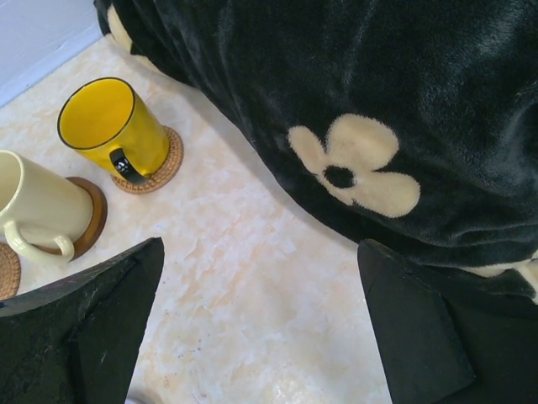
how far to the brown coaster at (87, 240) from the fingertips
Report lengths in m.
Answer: Roughly 0.309 metres
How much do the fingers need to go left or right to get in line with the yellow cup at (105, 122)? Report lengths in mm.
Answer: 188 millimetres to the left
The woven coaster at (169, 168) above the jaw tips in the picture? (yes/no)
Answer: Yes
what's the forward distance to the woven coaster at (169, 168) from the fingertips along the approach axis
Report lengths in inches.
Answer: Roughly 8.1 inches
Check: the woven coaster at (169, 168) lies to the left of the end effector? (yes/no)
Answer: Yes
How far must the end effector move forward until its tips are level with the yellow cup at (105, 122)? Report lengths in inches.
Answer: Roughly 9.5 inches
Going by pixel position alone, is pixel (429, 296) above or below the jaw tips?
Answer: Below
